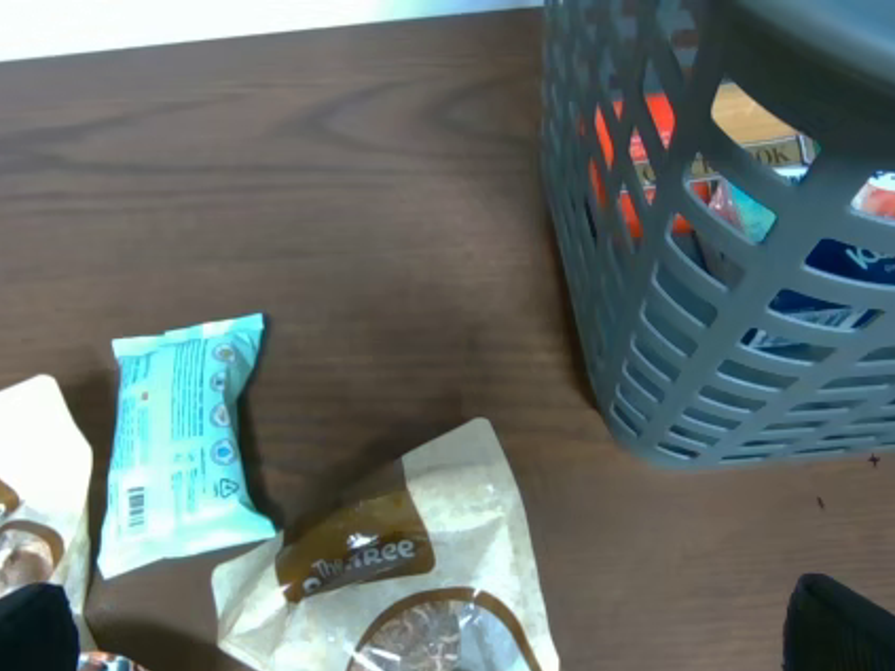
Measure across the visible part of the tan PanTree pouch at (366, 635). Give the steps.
Physical size ≈ 12.6 cm
Endpoints: (253, 667), (538, 588)
Size in the image = sqrt((538 - 253)^2 + (667 - 588)^2) = 296 px
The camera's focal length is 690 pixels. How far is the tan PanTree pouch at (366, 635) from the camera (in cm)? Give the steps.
Depth = focal length * physical size / size in the image = 690 * 12.6 / 296 = 29.4 cm
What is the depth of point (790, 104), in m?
0.123
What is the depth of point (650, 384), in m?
0.262
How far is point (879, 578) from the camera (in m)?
0.322
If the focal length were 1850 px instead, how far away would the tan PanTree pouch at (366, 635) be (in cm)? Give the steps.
Depth = focal length * physical size / size in the image = 1850 * 12.6 / 296 = 78.8 cm
